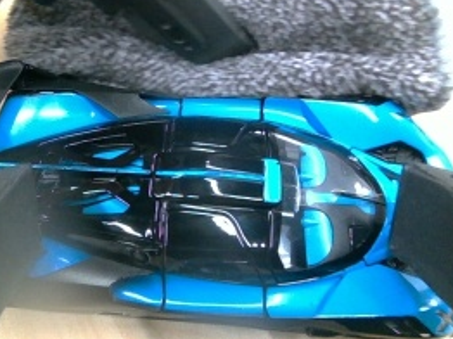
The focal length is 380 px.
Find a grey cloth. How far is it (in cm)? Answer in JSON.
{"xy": [336, 11], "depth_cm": 10.8}
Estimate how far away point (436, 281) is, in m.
0.074
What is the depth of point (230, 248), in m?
0.090
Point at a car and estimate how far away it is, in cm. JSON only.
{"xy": [218, 199], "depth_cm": 9.0}
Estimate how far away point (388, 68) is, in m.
0.109
